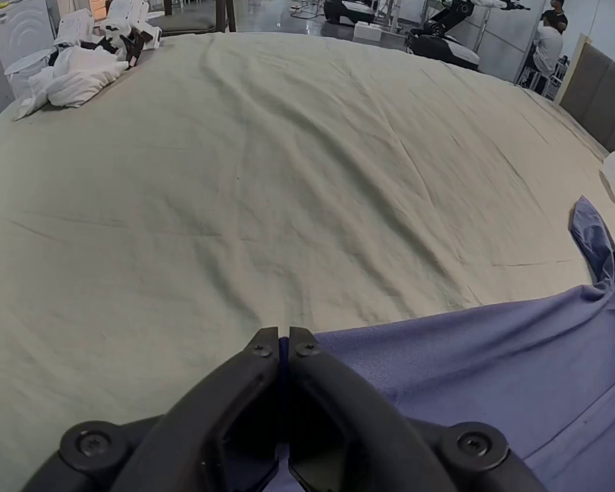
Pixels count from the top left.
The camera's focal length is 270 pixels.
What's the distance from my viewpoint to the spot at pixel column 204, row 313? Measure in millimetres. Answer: 184 mm
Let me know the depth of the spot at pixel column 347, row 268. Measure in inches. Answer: 8.7 in
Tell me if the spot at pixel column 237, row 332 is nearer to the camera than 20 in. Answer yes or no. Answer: Yes
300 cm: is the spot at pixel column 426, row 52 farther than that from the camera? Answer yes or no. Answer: No
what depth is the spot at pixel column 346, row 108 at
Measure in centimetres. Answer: 38.1 cm
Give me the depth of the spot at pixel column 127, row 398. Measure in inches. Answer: 5.5 in
